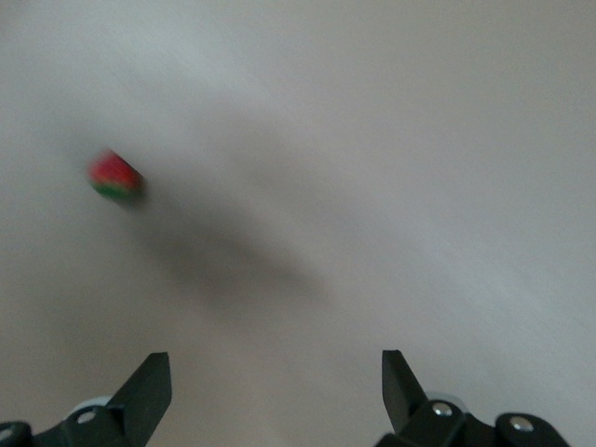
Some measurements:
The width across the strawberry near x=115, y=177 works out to 3.3 cm.
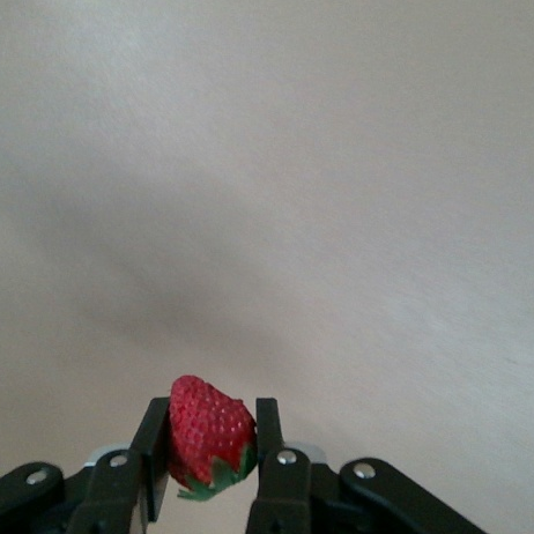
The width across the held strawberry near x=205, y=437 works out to 2.6 cm.
